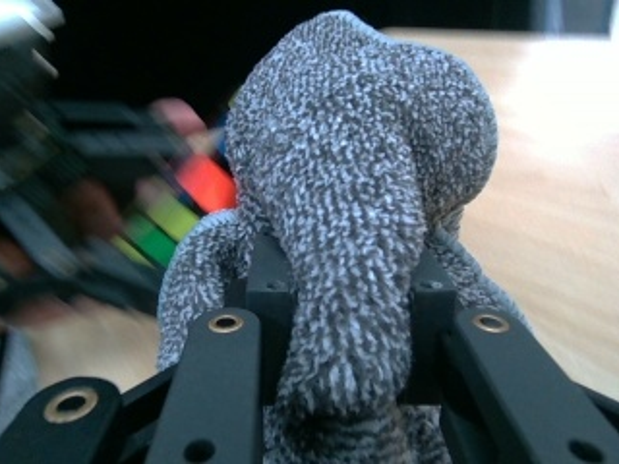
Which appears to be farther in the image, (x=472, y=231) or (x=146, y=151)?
(x=472, y=231)

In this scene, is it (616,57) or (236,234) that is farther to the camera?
(616,57)

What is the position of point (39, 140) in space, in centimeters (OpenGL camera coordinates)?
(-11.4, 3.9, -17.4)

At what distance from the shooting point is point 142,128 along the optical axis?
19.8 cm

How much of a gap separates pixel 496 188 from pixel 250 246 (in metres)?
0.261

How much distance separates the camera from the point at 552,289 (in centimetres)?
23.3

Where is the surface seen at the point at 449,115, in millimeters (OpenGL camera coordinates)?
(30, 25, -90)

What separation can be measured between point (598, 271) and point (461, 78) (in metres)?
0.197

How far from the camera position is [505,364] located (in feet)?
0.205

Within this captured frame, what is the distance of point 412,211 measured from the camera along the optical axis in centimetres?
8.0

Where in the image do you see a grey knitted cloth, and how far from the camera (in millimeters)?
(364, 182), 80 millimeters

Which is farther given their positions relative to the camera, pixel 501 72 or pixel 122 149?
pixel 501 72

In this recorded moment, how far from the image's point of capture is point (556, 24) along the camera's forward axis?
1539 millimetres

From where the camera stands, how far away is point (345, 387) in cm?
6.7

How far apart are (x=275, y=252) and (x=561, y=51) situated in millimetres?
492

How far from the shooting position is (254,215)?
0.315 ft

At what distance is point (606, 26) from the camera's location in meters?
1.551

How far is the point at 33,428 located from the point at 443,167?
8.4cm
